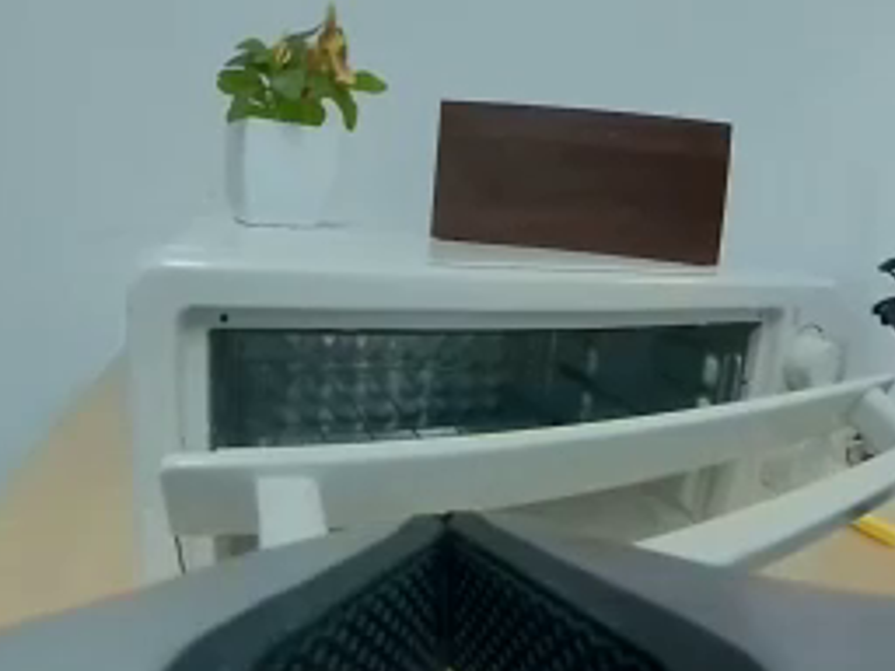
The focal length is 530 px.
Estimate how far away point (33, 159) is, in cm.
81.7
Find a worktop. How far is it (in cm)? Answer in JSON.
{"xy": [26, 567], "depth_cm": 32.0}
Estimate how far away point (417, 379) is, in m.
0.498
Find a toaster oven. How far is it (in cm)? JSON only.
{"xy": [484, 312], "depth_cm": 22.2}
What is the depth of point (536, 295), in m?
0.228
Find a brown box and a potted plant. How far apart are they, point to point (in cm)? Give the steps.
Brown box: at (582, 179), depth ≈ 34.1 cm
Potted plant: at (284, 117), depth ≈ 33.7 cm
Difference across the image ≈ 20.2 cm
Depth difference = 34.1 - 33.7 = 0.4 cm
Distance = √(difference across the image² + depth difference²) = √(20.2² + 0.4²) = 20.2 cm
